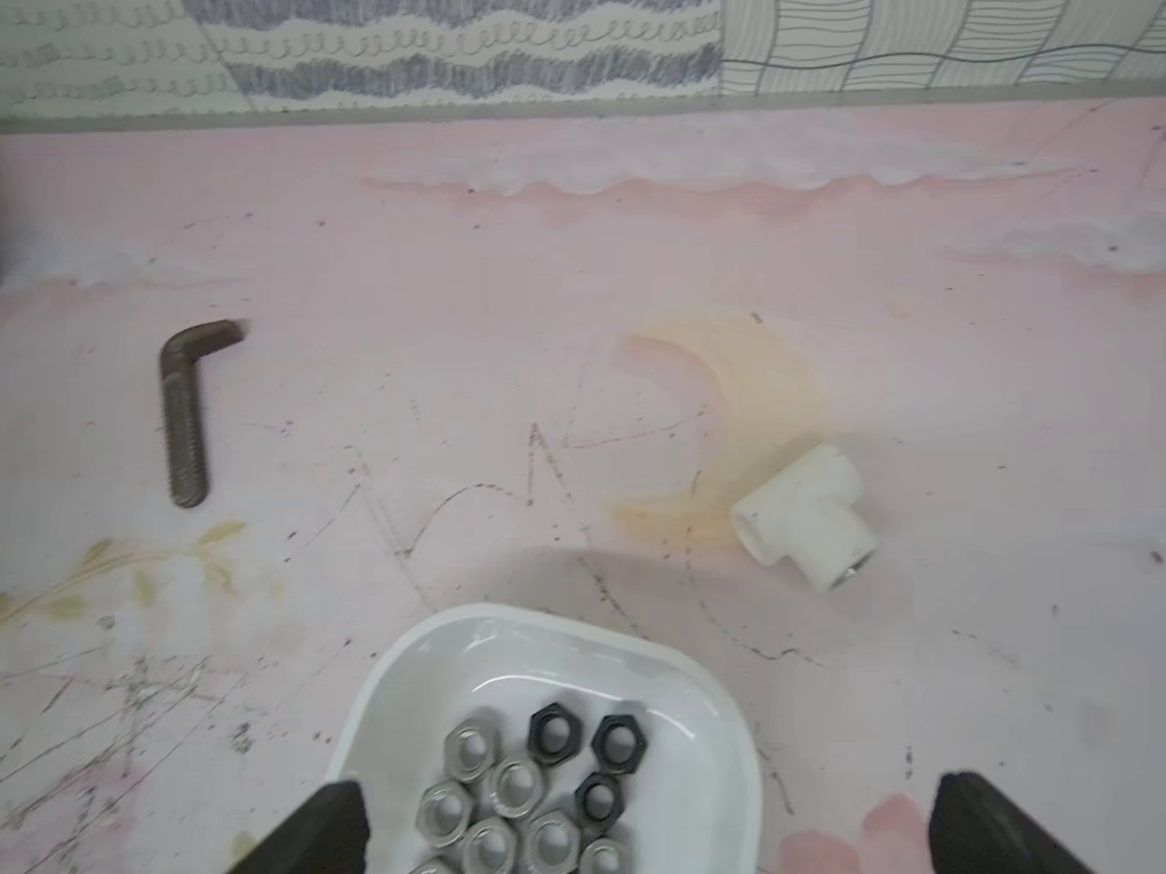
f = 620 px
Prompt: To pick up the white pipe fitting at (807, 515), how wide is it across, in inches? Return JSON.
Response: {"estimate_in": 2.7}

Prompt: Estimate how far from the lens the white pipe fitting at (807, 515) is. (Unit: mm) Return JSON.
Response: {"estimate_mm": 339}

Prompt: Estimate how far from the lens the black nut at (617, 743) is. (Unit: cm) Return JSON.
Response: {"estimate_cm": 29.6}

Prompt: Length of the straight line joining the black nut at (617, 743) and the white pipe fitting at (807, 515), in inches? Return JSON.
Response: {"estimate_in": 5.9}

